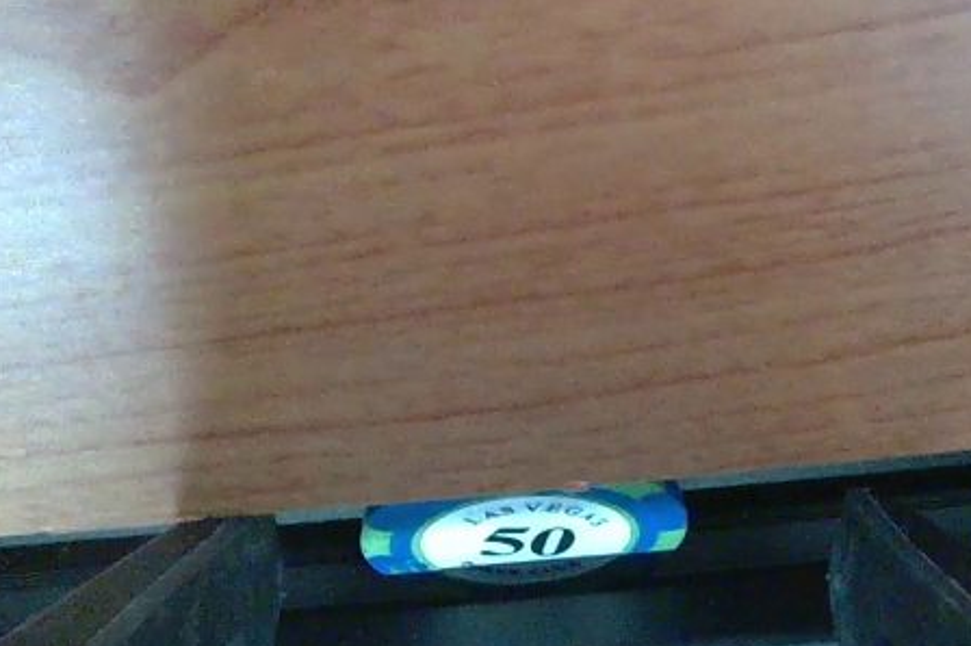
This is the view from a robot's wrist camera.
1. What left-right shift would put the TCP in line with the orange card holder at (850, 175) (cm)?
Not found.
